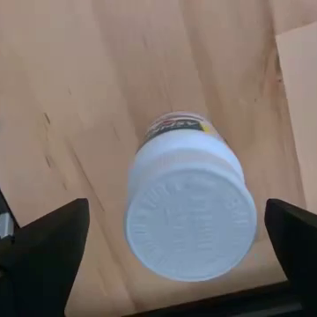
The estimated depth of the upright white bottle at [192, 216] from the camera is 8.9 cm.
